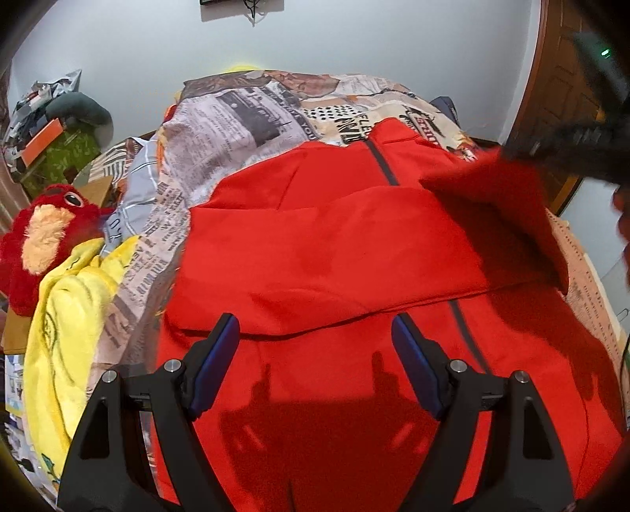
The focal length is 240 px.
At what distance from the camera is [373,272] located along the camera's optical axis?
214 millimetres

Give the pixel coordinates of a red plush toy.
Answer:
(39, 236)

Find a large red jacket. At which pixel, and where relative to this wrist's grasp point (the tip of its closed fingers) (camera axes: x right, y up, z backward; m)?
(323, 252), offset (0.008, 0.036, -0.114)

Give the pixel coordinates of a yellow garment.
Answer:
(67, 315)

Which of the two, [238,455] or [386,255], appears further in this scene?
[386,255]

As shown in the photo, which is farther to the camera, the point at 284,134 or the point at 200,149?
the point at 284,134

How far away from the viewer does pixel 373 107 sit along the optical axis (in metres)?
0.474

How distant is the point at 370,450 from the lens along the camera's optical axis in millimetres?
123

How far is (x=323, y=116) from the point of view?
1.597ft

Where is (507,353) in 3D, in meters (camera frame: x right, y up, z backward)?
(0.167, -0.087, -0.148)

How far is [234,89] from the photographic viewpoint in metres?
0.418

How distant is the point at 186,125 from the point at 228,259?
271mm

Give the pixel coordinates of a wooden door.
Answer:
[563,91]

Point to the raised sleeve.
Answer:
(500,205)

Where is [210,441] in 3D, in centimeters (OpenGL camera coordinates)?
(-8.4, -15.0, -13.7)

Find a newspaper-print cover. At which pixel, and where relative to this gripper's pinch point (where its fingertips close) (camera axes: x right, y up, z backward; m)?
(252,118), offset (-0.121, 0.296, -0.275)

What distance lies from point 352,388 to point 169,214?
372 millimetres

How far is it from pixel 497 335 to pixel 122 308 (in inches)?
15.74

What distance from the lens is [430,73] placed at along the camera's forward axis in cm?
110.3

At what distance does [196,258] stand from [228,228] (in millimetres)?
59

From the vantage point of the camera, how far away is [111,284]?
0.753 feet

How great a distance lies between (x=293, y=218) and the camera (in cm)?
29.8

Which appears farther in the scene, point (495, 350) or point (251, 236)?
point (251, 236)
